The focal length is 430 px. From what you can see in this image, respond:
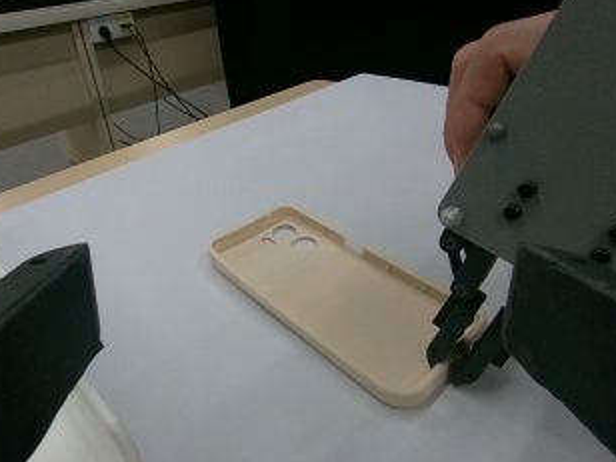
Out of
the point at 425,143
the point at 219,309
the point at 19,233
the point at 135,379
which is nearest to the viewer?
the point at 135,379

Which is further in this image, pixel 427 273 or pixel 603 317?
pixel 427 273

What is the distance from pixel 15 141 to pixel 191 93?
2.142ft

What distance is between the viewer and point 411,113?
545 millimetres

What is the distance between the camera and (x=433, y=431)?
0.662 ft

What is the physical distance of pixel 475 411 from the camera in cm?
21.1

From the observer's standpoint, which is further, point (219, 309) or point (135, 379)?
point (219, 309)

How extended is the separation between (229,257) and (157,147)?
26.6cm

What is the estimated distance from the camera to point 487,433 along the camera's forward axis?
20.2cm

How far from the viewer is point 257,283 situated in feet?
0.932

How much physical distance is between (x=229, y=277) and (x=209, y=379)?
80mm

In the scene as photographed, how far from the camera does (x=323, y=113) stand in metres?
0.551

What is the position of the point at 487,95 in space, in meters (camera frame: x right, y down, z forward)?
(0.068, -0.053, 0.173)

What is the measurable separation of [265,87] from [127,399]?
122.1 centimetres

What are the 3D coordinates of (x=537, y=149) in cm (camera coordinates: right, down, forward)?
(6.7, -2.4, 13.4)

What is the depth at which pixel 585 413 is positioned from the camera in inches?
3.04

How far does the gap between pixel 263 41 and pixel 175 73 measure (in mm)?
456

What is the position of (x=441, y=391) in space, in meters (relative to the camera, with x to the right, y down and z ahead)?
(0.064, 0.078, 0.219)

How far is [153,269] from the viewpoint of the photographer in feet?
0.970

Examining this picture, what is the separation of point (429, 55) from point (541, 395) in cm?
90.0

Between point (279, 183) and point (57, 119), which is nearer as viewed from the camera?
point (279, 183)

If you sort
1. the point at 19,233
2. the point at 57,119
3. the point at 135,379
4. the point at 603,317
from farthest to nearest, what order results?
the point at 57,119 → the point at 19,233 → the point at 135,379 → the point at 603,317

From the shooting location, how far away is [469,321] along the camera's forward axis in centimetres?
20.9
